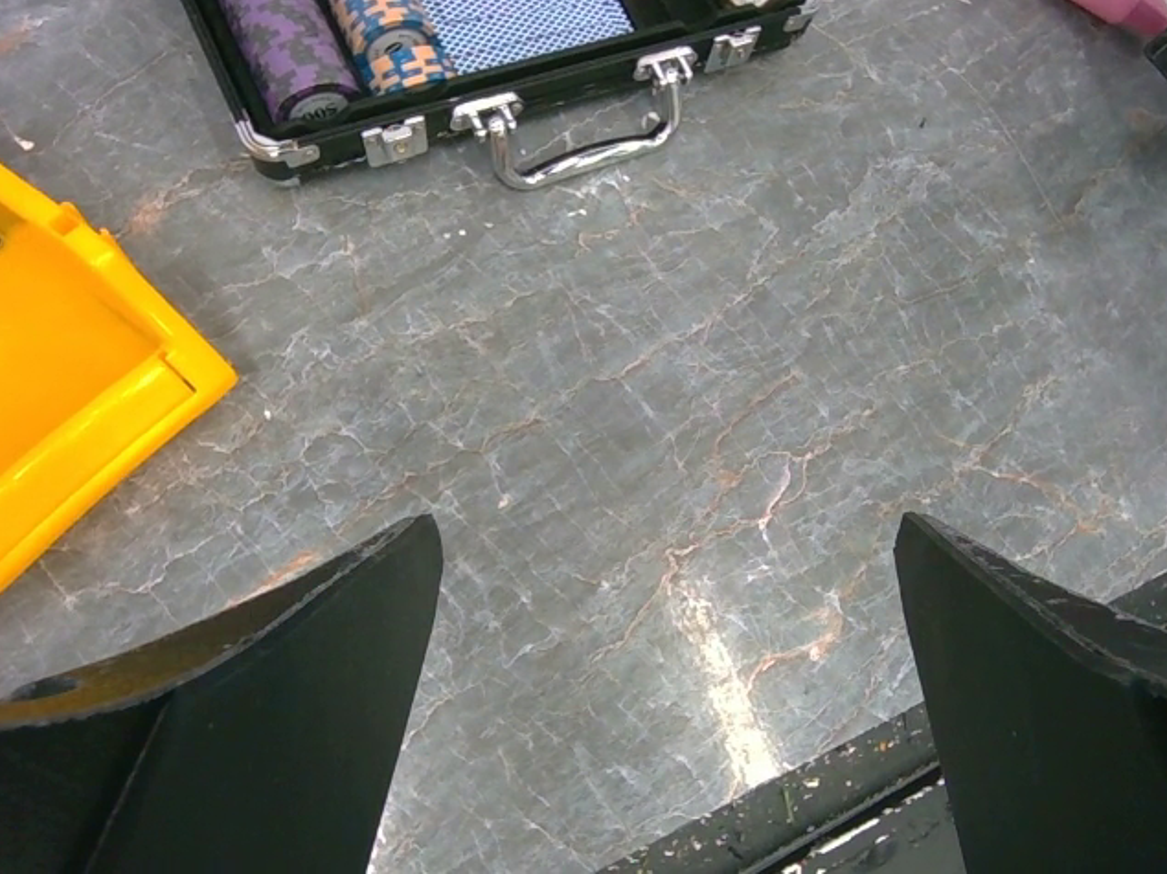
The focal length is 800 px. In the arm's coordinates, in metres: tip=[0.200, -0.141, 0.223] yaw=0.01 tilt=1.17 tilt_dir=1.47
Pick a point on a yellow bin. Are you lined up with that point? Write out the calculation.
Yellow bin: at (50, 369)
Where the gripper would land if lowered vertically: (554, 610)
Gap right in the picture ≈ -0.207 m
Gap up in the picture ≈ 0.092 m
Picture right, in the arm's axes = (cos(yaw), sin(yaw)) = (cos(0.01), sin(0.01)) = (1.000, 0.010)
Picture up, in the arm's axes = (-sin(yaw), cos(yaw)) = (-0.010, 1.000)
Move = gap right · picture right + gap up · picture up = -0.207 · (1.000, 0.010) + 0.092 · (-0.010, 1.000) = (-0.208, 0.090) m
New position = tip + move = (0.200, -0.141) + (-0.208, 0.090) = (-0.008, -0.051) m
Distance to move = √((-0.208)² + 0.090²) = 0.227 m
Lined up (within 0.02 m)? 0.227 ≥ 0.02, so no
